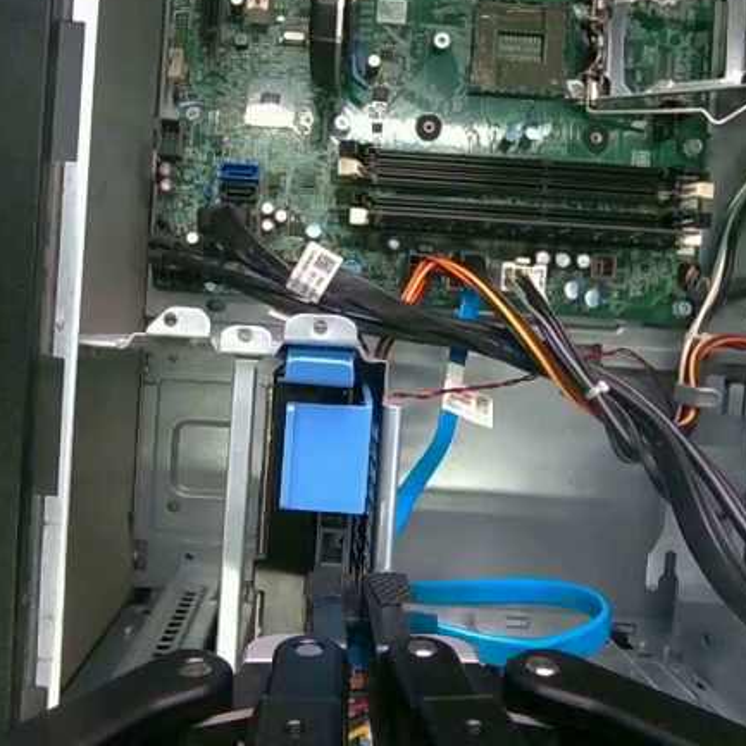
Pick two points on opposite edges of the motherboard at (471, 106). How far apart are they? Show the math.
Actual size ≈ 24.2 cm
Edges: (164, 83), (707, 124)
Size in the image = sqrt((707 - 164)^2 + (124 - 83)^2) = 545 px
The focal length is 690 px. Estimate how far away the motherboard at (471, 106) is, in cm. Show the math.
Depth = focal length * actual size / size in the image = 690 * 24.2 / 545 = 30.6 cm
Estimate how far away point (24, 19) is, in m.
0.149
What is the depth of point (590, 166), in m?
0.298
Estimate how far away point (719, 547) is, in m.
0.203
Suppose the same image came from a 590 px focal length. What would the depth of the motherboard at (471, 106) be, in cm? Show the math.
Depth = focal length * actual size / size in the image = 590 * 24.2 / 545 = 26.2 cm
